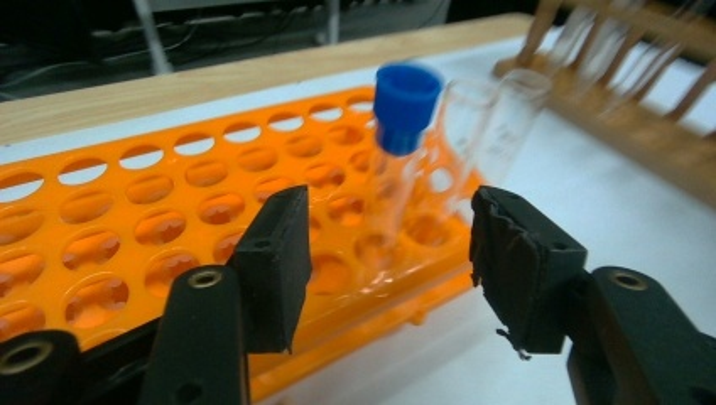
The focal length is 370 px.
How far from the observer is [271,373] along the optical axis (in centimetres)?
12.6

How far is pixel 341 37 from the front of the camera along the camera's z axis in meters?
1.88

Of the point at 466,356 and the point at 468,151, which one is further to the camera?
the point at 466,356

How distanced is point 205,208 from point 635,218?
0.25 metres

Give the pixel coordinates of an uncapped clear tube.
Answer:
(499, 127)

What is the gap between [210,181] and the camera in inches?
6.18

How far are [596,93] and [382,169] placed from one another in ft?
0.95

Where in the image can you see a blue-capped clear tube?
[404,108]

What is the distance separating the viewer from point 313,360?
134mm

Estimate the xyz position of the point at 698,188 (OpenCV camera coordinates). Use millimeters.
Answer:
(224, -10, 239)

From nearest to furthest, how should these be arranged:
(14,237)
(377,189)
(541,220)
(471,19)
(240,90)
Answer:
1. (541,220)
2. (377,189)
3. (14,237)
4. (240,90)
5. (471,19)

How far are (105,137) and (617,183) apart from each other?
1.136 feet

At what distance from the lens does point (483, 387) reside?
15.0 cm

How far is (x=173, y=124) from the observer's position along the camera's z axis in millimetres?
257

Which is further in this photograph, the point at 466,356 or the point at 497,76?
the point at 497,76

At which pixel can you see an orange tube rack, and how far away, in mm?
(127, 220), 136 mm

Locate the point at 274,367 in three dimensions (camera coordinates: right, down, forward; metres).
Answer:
(-0.028, 0.055, 0.122)

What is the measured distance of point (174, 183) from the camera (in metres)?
0.15

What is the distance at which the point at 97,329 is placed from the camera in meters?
0.11

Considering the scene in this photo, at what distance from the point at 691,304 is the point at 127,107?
40.1cm
